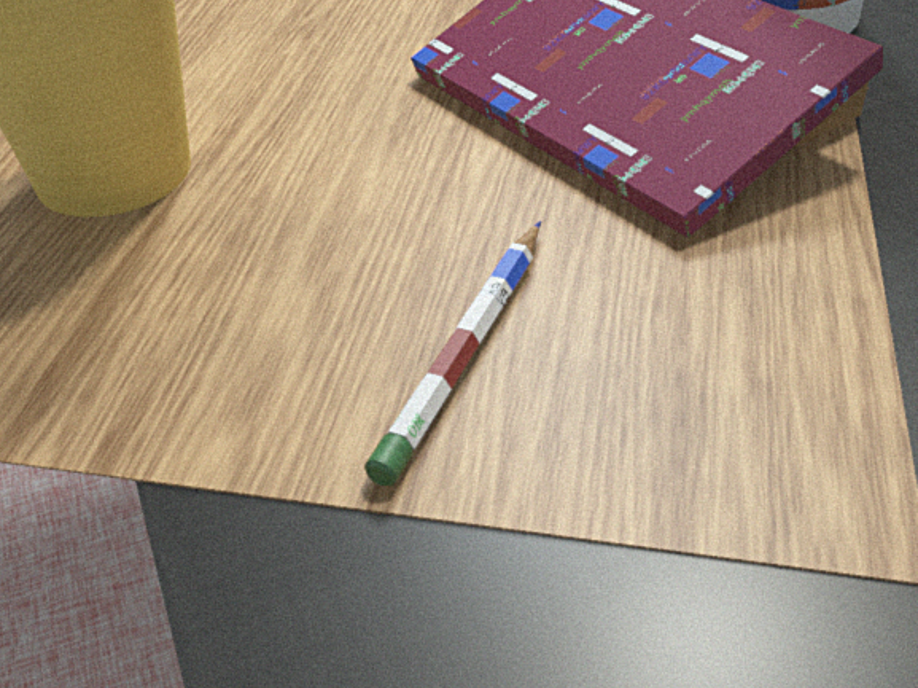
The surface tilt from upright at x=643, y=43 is 71 deg.
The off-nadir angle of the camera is 49 deg.
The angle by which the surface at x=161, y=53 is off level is 83 deg.
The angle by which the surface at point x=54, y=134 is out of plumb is 7 deg.
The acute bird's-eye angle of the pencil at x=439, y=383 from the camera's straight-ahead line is 25 deg.
